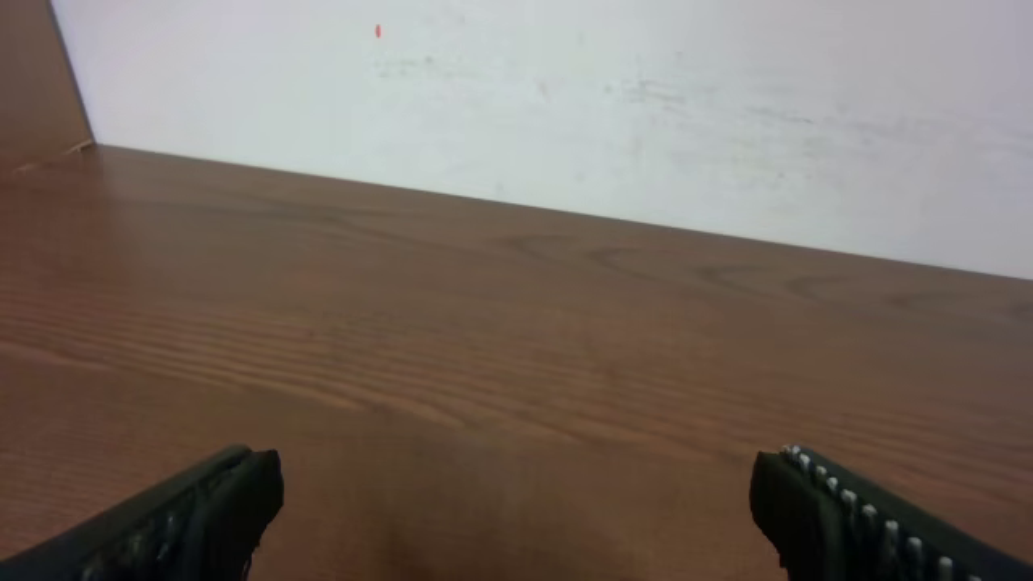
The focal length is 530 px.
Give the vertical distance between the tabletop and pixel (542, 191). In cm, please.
About 2.1 centimetres.
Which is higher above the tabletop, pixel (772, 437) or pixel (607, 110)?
Pixel (607, 110).
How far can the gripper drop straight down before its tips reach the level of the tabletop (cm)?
About 16.6 centimetres.
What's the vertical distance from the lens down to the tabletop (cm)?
About 24.6 centimetres.
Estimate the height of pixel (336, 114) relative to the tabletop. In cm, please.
About 7.4 centimetres.
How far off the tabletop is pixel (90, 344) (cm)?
About 0.0 centimetres.
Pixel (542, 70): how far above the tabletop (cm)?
About 15.0 centimetres.
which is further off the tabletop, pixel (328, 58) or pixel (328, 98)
Pixel (328, 58).
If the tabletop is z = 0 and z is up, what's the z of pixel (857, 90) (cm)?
About 17.5 centimetres.
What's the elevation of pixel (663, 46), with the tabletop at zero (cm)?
About 18.8 centimetres.
